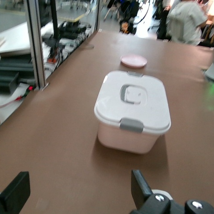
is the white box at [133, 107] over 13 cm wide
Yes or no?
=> Yes
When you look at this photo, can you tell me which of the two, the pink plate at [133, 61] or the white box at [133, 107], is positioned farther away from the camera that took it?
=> The pink plate
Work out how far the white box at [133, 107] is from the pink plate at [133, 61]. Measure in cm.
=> About 74.2 cm
